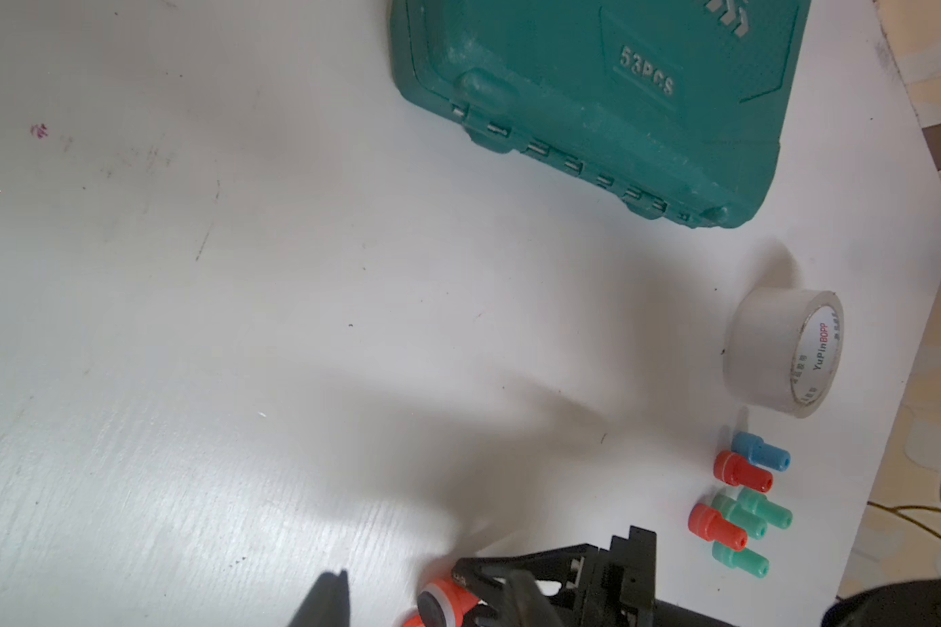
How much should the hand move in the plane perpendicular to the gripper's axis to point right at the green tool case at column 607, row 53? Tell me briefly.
The offset is 7.9 centimeters right and 10.3 centimeters up.

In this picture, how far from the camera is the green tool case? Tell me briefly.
19.7 centimeters, roughly.

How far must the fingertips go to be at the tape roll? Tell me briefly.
The fingertips are 38.2 centimeters from the tape roll.

